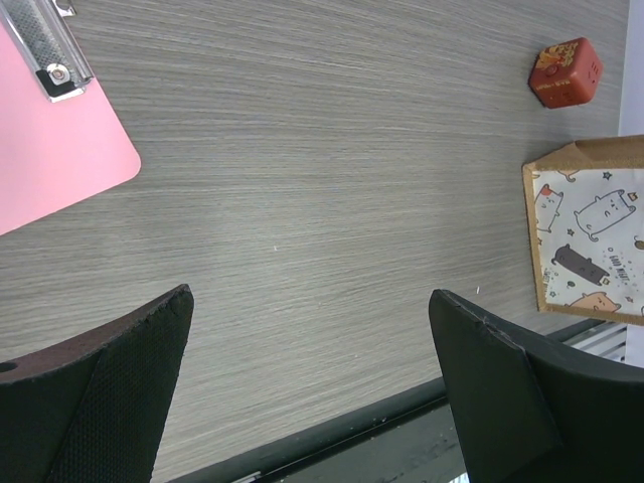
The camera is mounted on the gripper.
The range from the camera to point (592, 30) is 0.570 m.
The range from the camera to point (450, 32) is 0.417 m.
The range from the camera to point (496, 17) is 0.454 m.
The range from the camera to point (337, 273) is 0.371 m.
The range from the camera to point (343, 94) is 0.353 m.
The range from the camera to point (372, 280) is 0.395 m.
